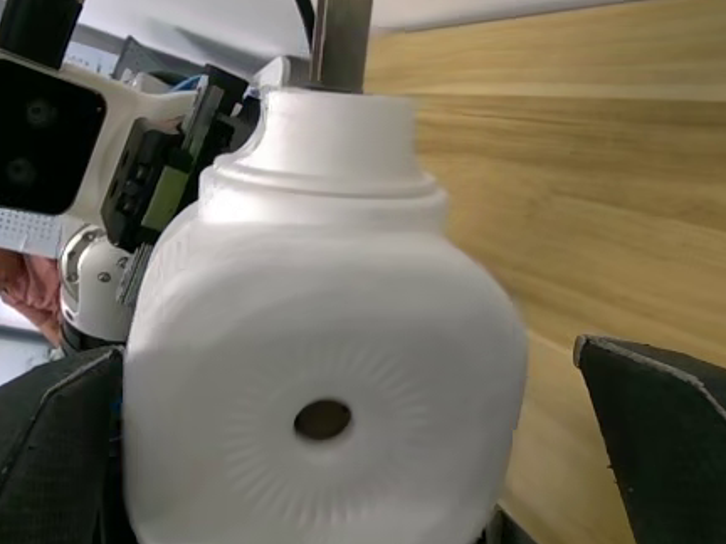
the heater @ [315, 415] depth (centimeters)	9.0
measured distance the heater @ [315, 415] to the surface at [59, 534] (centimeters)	3.5
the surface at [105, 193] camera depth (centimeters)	20.6
